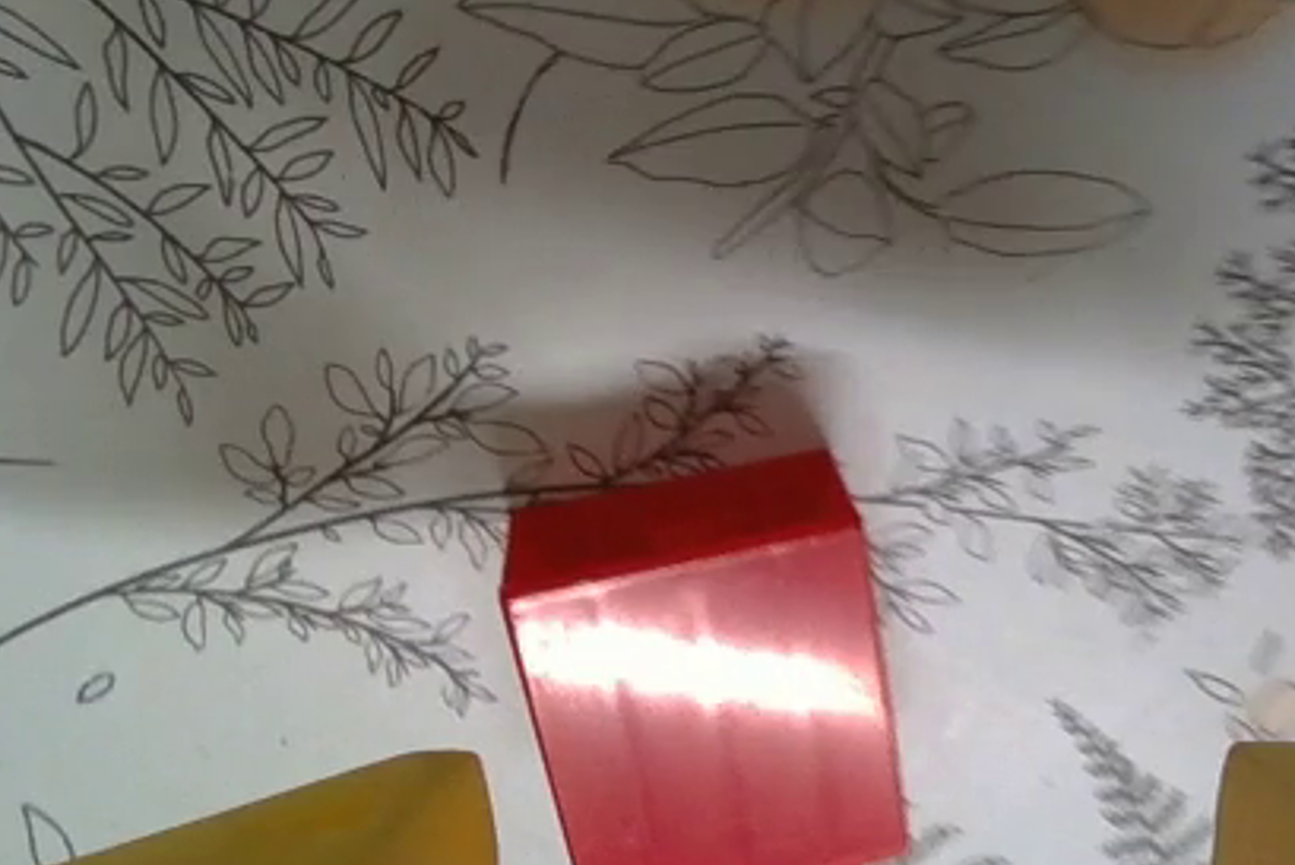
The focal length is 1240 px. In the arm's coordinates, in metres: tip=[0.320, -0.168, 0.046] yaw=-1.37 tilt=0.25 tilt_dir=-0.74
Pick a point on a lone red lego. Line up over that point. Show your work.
Lone red lego: pixel (710, 682)
Where the gripper would land: (814, 673)
Gap right in the picture: about -0.009 m
Gap up in the picture: about 0.001 m
Picture right, in the arm's axes = (cos(yaw), sin(yaw)) = (cos(-1.37), sin(-1.37)) = (0.199, -0.980)
Picture up, in the arm's axes = (-sin(yaw), cos(yaw)) = (0.980, 0.199)
Move = gap right * picture right + gap up * picture up = -0.009 * (0.199, -0.980) + 0.001 * (0.980, 0.199) = (-0.001, 0.009) m
New position = tip + move = (0.320, -0.168) + (-0.001, 0.009) = (0.319, -0.159) m
Length of the move = sqrt((-0.001)^2 + 0.009^2) = 0.009 m
Lined up to begin with (within 0.02 m)? 0.009 < 0.02, so yes
